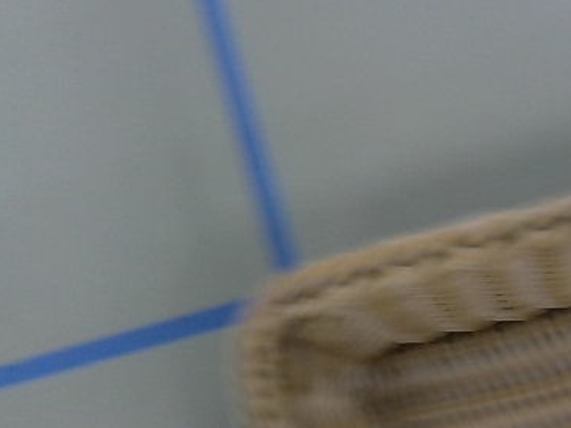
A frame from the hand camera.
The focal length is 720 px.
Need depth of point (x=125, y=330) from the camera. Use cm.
approx. 32.6 cm
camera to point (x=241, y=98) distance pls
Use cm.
approx. 33.7 cm
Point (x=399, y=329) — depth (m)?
approx. 0.279 m
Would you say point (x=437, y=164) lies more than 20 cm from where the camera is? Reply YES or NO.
YES
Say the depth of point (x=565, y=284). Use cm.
approx. 27.1 cm
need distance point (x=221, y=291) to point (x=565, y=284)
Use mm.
approx. 146 mm
